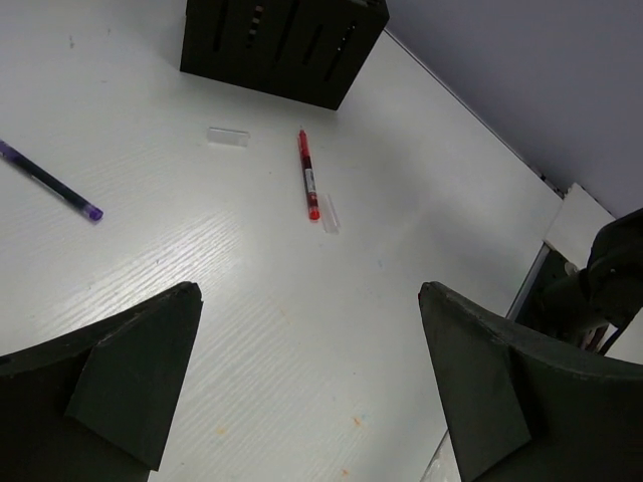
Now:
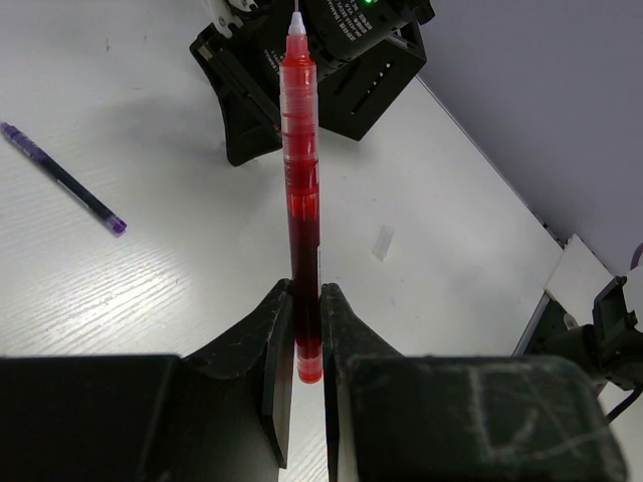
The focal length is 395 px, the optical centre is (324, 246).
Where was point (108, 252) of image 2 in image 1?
[87, 240]
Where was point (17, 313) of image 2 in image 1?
[3, 303]
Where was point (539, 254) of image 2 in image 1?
[536, 206]
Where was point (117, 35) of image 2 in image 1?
[80, 31]
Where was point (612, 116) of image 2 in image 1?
[600, 54]
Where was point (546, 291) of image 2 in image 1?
[545, 242]
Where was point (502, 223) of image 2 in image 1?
[495, 178]
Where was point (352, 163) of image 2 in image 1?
[330, 133]
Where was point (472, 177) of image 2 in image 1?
[460, 135]
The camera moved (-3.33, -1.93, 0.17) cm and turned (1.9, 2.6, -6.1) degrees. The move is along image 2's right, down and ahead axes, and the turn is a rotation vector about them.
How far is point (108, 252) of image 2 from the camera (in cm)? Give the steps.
In image 1: (87, 240)
Lens distortion: small
Corrected for the turn = (87, 240) rotated by (-1.9, -2.6, 6.1) degrees = (64, 226)
Disparity in x = 64 - 108 = -44 px
Pixels from centre = 64 - 324 = -260 px
Depth = (focal length * move right - pixels from centre * move ahead) / disparity = (395 * (-3.33) - (-260) * 0.17) / (-44) = (-1315.35 - (-44.2)) / (-44) = -1271.15 / (-44) = 28.9 cm
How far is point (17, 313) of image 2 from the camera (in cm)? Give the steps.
In image 1: (3, 303)
Lens distortion: small
Corrected for the turn = (3, 303) rotated by (-1.9, -2.6, 6.1) degrees = (-35, 282)
Disparity in x = -35 - 17 = -52 px
Pixels from centre = -35 - 324 = -359 px
Depth = (focal length * move right - pixels from centre * move ahead) / disparity = (395 * (-3.33) - (-359) * 0.17) / (-52) = (-1315.35 - (-61.03)) / (-52) = -1254.32 / (-52) = 24.1 cm
